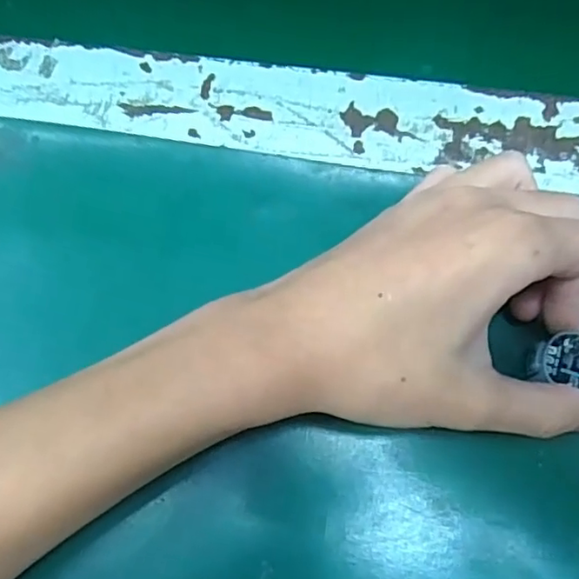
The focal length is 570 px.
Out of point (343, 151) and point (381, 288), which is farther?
point (343, 151)

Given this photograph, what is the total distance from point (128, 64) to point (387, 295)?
17.6 centimetres

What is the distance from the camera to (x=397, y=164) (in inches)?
10.23

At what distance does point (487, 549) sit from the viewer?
209 millimetres

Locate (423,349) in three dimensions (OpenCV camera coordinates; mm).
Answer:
(43, 19, 185)

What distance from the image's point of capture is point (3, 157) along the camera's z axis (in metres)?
0.250

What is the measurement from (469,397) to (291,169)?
0.414 ft

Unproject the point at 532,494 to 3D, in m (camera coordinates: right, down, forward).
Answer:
(0.091, 0.077, 0.215)

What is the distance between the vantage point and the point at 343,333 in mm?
181

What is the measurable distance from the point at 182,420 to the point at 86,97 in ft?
0.562

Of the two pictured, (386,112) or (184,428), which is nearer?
(184,428)

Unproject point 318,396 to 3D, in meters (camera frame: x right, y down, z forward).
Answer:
(0.009, 0.035, 0.183)

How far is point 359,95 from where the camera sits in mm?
270

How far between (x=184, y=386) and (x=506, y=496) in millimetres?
130

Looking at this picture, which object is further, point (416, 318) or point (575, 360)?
point (575, 360)

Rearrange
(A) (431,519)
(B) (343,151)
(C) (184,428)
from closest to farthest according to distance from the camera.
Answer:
(C) (184,428) < (A) (431,519) < (B) (343,151)

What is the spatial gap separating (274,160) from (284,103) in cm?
2.8

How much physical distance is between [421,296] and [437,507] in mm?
88

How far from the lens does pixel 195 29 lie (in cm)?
53.0

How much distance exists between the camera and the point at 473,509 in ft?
0.703

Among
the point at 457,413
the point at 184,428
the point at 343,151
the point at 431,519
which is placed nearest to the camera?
the point at 184,428

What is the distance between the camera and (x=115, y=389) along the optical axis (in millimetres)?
175

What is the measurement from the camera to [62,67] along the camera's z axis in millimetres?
273
